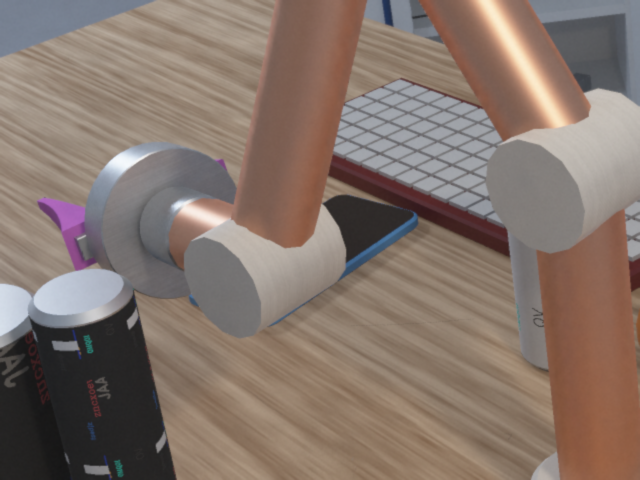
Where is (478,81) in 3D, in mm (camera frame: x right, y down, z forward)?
(68, -68, 740)

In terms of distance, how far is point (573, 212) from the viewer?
2.368 feet

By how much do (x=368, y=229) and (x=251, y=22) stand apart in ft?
1.51

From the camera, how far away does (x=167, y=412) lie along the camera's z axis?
1.00 m

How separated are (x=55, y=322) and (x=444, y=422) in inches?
9.14

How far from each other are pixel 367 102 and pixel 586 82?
1.23m

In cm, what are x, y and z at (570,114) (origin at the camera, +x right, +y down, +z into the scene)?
(10.6, -5.3, 73.2)

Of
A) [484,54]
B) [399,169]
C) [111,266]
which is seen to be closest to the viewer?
[484,54]

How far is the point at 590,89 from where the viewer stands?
249.1cm

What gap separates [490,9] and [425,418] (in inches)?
11.70

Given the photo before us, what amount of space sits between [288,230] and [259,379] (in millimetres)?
233

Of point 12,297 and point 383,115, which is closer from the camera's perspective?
point 12,297

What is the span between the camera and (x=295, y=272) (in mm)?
805

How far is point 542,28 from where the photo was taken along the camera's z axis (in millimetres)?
742

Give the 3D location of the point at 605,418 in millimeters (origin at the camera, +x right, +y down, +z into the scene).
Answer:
(130, 81, 787)

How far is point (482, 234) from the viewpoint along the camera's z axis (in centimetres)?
111.2

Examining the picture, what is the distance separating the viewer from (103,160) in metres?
1.33

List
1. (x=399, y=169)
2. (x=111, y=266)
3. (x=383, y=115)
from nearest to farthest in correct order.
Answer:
(x=111, y=266), (x=399, y=169), (x=383, y=115)

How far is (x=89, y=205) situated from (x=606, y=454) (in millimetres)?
306

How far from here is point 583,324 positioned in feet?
2.51

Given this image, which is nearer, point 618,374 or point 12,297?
point 618,374

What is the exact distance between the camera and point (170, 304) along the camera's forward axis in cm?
111.2
